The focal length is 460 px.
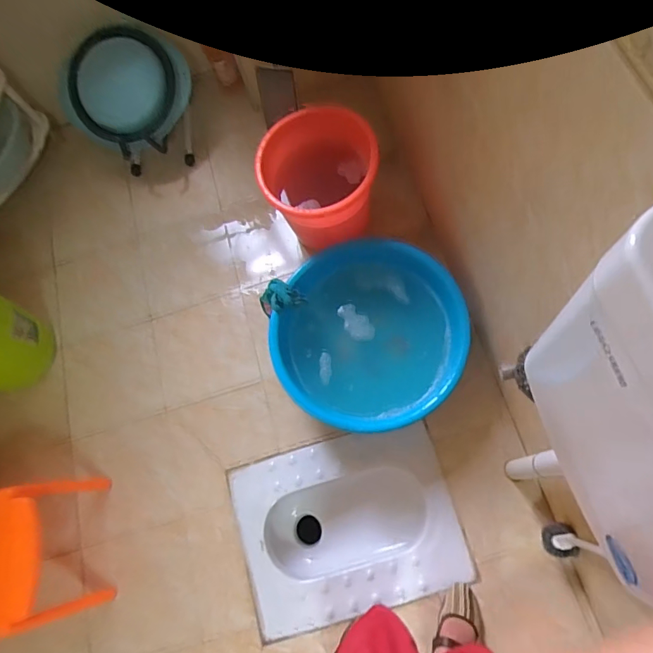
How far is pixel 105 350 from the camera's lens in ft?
4.691

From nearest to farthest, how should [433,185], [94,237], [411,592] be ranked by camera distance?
[411,592] < [433,185] < [94,237]

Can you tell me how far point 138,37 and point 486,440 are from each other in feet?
5.057

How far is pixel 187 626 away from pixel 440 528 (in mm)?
677

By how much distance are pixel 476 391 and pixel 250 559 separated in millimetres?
727

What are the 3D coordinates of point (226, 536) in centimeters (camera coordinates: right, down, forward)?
(-26.4, 55.3, 122.0)

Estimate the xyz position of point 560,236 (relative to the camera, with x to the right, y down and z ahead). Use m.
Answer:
(0.340, -0.131, 0.675)

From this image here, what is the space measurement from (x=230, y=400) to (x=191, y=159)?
0.860 m

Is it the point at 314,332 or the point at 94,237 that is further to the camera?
the point at 94,237

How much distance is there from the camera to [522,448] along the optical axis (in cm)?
117.2

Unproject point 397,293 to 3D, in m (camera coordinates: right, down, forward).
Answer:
(0.190, -0.088, 1.253)

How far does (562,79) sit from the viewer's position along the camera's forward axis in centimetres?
55.3

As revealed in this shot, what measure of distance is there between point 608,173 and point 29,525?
1.316 m

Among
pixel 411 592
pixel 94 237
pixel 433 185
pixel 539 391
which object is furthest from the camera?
pixel 94 237

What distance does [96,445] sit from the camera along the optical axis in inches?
52.02

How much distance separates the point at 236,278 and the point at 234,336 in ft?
0.638

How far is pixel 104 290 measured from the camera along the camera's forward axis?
148.3 centimetres

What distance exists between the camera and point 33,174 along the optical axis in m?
1.674

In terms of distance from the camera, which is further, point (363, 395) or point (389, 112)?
point (389, 112)

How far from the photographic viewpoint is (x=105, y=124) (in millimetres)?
1482

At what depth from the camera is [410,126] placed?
1282 mm

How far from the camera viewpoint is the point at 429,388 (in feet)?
3.783

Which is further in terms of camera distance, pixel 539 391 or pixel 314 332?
pixel 314 332
